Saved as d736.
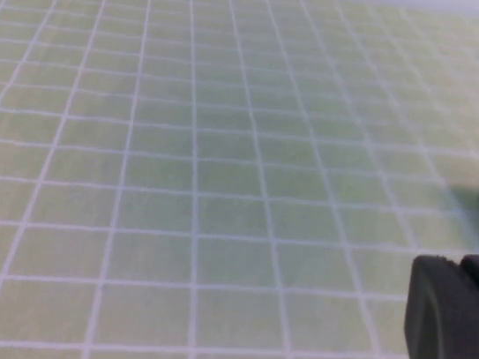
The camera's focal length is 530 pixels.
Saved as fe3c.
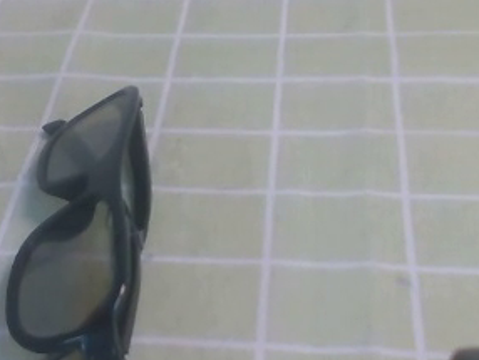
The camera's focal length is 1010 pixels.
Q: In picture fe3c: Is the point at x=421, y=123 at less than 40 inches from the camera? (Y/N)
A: Y
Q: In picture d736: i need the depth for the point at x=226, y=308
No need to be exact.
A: Its depth is about 12 inches.
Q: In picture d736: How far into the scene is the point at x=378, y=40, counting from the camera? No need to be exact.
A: Looks like 27 inches.
